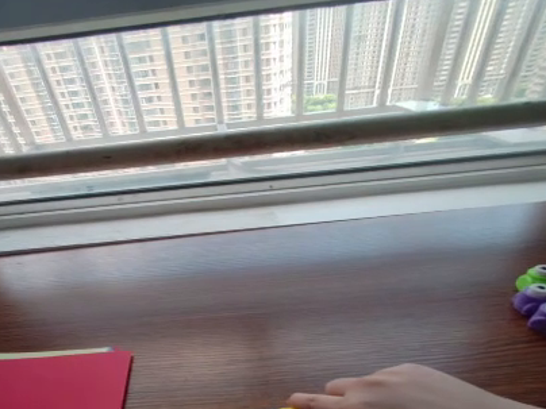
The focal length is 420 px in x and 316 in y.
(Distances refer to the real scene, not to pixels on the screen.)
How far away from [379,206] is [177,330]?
17.35 inches

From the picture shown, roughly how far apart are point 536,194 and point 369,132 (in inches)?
13.01

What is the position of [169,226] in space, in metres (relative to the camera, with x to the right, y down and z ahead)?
(-0.156, 0.041, 0.632)

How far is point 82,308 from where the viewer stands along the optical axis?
41.8 centimetres

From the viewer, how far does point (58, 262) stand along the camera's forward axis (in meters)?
0.527

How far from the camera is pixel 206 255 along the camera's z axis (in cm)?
54.9

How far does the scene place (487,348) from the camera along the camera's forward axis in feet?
1.164

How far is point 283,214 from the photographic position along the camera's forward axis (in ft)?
2.210

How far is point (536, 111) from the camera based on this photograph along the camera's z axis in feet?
1.915

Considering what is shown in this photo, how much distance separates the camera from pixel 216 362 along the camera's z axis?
0.325m

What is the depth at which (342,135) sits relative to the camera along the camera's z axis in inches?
22.39

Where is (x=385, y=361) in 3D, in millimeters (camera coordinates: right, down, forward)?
(93, 168, 337)

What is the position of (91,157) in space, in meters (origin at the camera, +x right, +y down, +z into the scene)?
(-0.225, -0.078, 0.525)

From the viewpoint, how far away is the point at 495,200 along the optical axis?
0.714 m

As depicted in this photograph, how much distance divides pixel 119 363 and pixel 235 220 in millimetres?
375
